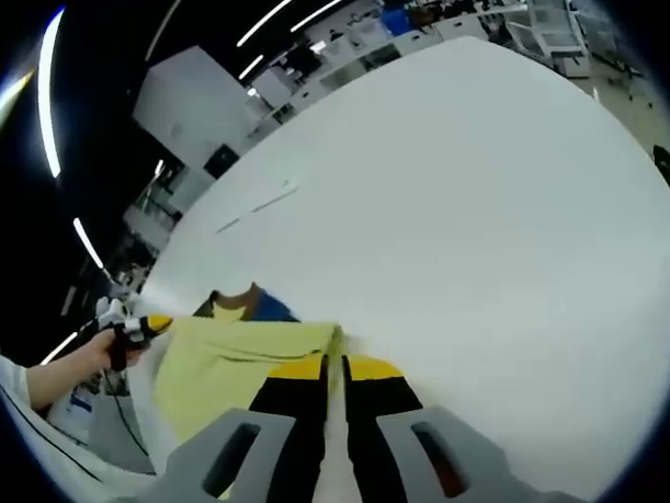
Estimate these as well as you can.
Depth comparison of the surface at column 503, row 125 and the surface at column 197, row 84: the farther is the surface at column 197, row 84.
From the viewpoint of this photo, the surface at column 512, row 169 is 132 mm away.
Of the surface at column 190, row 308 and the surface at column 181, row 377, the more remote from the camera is the surface at column 190, row 308.
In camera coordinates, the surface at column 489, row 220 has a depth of 128 mm.
